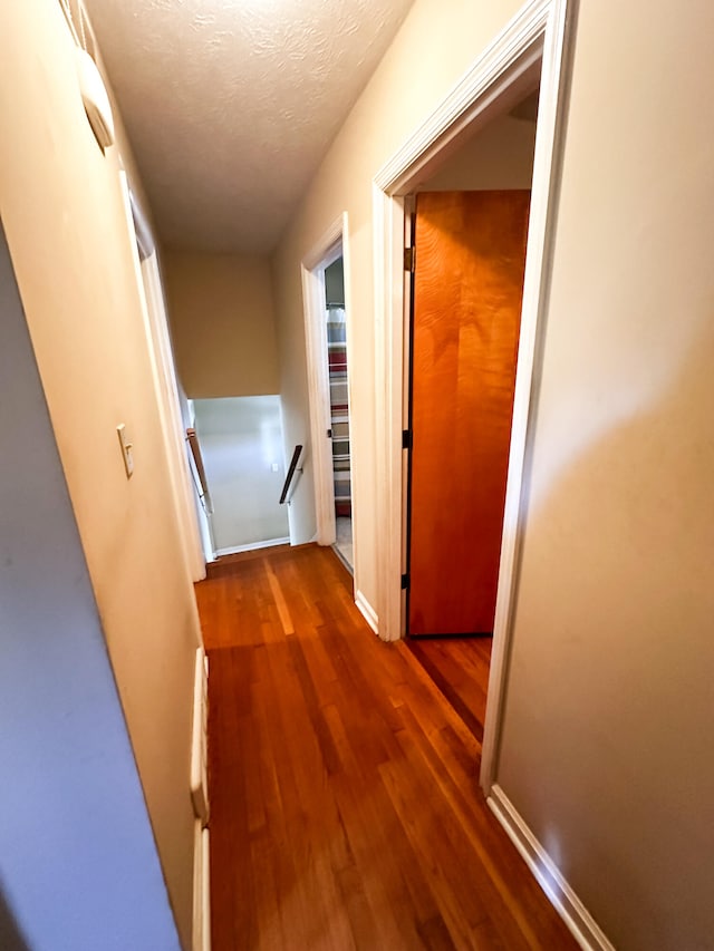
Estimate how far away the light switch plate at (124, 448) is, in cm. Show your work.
Opposite edges: (120, 424), (132, 476)
Actual size ≈ 12.3 cm
Size in pixels = √((132 - 120)² + (476 - 424)²) = 53 px
Focal length ≈ 380 px
Depth = focal length · actual size / size in pixels = 380 · 12.3 / 53 = 88.2 cm
